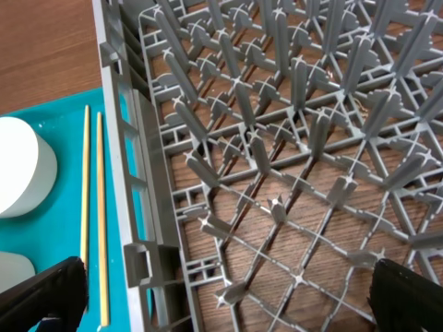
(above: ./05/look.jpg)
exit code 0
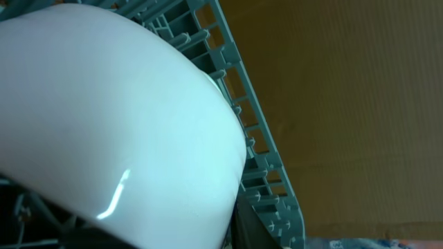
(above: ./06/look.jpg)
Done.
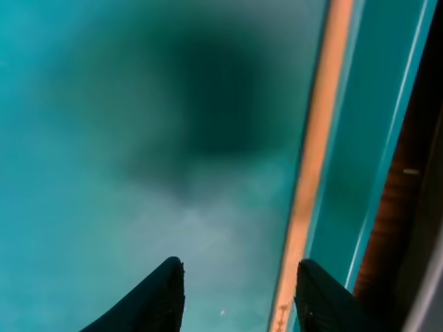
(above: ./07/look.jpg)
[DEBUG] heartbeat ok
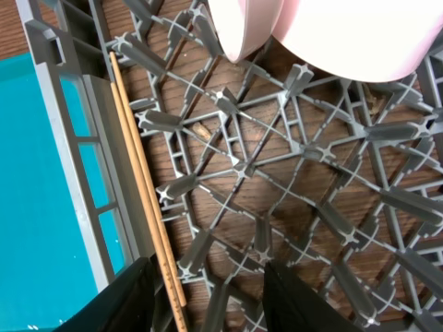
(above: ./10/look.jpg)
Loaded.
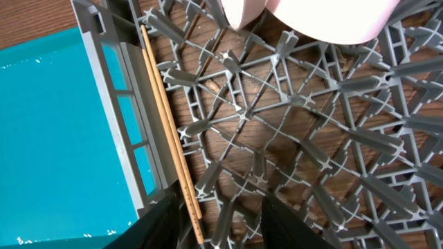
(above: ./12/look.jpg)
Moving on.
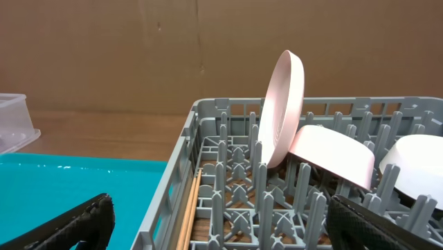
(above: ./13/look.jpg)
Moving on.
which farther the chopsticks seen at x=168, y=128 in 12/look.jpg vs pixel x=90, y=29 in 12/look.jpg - The chopsticks seen at x=168, y=128 in 12/look.jpg
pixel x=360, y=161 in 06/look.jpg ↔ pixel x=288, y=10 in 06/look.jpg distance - 0.340 m
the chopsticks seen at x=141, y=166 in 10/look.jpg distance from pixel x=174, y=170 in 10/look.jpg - 0.035 m
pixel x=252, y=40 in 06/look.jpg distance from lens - 0.448 m
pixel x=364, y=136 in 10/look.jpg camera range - 0.250 m
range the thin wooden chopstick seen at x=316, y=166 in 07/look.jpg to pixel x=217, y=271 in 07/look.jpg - 0.061 m
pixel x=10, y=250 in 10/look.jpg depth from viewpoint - 0.319 m
